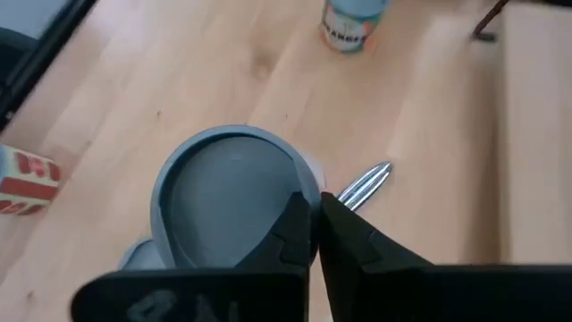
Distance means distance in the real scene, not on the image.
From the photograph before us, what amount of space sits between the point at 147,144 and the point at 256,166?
0.736 feet

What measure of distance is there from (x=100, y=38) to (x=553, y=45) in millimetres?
464

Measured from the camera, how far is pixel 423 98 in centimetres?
30.4

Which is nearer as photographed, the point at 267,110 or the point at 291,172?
the point at 291,172

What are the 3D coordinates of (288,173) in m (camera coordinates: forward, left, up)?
(0.107, -0.001, -0.005)

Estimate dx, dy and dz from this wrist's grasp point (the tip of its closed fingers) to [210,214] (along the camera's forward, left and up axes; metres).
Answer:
(0.003, 0.039, -0.002)

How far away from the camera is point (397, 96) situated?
11.99 inches

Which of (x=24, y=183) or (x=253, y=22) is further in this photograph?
(x=253, y=22)

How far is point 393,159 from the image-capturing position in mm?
287

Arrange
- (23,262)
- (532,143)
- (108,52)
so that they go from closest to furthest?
(532,143), (23,262), (108,52)

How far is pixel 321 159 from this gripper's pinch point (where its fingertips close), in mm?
181

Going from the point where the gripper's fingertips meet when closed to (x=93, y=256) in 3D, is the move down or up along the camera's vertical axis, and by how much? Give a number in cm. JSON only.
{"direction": "down", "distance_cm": 7.0}

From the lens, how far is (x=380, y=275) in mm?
53

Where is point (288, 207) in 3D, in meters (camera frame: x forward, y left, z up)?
(0.089, -0.001, -0.015)

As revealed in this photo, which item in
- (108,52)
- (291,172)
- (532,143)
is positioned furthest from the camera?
(108,52)

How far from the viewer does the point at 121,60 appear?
319mm

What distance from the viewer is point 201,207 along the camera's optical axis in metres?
0.113

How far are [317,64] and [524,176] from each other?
0.703ft

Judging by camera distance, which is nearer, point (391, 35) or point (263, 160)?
point (263, 160)

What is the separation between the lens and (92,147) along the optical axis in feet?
0.960

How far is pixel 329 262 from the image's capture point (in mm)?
81

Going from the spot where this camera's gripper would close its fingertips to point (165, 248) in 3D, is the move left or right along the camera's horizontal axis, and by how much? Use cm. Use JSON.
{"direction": "left", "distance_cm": 5.6}

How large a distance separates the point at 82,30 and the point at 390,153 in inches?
14.53

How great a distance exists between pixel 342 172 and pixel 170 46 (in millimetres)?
234

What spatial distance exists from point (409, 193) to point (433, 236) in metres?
0.044

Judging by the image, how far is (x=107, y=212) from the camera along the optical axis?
0.905 ft

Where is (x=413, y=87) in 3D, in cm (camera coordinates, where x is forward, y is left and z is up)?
(30.7, -13.7, 7.8)
